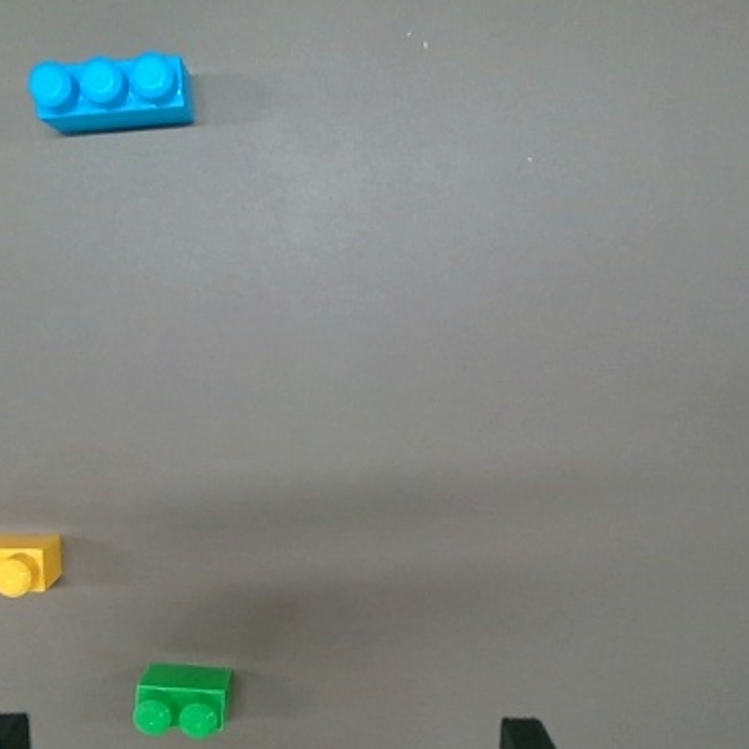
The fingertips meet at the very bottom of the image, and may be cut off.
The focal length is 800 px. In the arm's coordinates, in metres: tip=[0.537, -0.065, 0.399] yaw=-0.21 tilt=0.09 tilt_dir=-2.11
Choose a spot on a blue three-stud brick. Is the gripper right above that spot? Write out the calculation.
Blue three-stud brick: pixel (111, 91)
Where the gripper would land: (321, 422)
Error right in the picture ≈ -0.124 m
Error up in the picture ≈ 0.218 m
Picture right, in the arm's axes = (cos(yaw), sin(yaw)) = (cos(-0.21), sin(-0.21)) = (0.978, -0.208)
Picture up, in the arm's axes = (-sin(yaw), cos(yaw)) = (0.208, 0.978)
Move = error right · picture right + error up · picture up = -0.124 · (0.978, -0.208) + 0.218 · (0.208, 0.978) = (-0.076, 0.239) m
New position = tip + move = (0.537, -0.065) + (-0.076, 0.239) = (0.461, 0.174) m
Distance to move = √((-0.076)² + 0.239²) = 0.251 m
Lined up (within 0.02 m)? 0.251 ≥ 0.02, so no
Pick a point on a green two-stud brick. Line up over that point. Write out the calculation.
Green two-stud brick: pixel (187, 700)
Where the gripper would land: (321, 422)
Error right in the picture ≈ -0.098 m
Error up in the picture ≈ -0.188 m
Picture right, in the arm's axes = (cos(yaw), sin(yaw)) = (cos(-0.21), sin(-0.21)) = (0.978, -0.208)
Picture up, in the arm's axes = (-sin(yaw), cos(yaw)) = (0.208, 0.978)
Move = error right · picture right + error up · picture up = -0.098 · (0.978, -0.208) + (-0.188) · (0.208, 0.978) = (-0.135, -0.163) m
New position = tip + move = (0.537, -0.065) + (-0.135, -0.163) = (0.402, -0.228) m
Distance to move = √((-0.135)² + (-0.163)²) = 0.212 m
Lined up already (within 0.02 m)? 0.212 ≥ 0.02, so no
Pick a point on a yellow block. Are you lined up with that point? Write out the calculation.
Yellow block: pixel (7, 567)
Where the gripper would land: (321, 422)
Error right in the picture ≈ -0.215 m
Error up in the picture ≈ -0.087 m
Picture right, in the arm's axes = (cos(yaw), sin(yaw)) = (cos(-0.21), sin(-0.21)) = (0.978, -0.208)
Picture up, in the arm's axes = (-sin(yaw), cos(yaw)) = (0.208, 0.978)
Move = error right · picture right + error up · picture up = -0.215 · (0.978, -0.208) + (-0.087) · (0.208, 0.978) = (-0.228, -0.040) m
New position = tip + move = (0.537, -0.065) + (-0.228, -0.040) = (0.309, -0.105) m
Distance to move = √((-0.228)² + (-0.040)²) = 0.231 m
Lined up (within 0.02 m)? 0.231 ≥ 0.02, so no
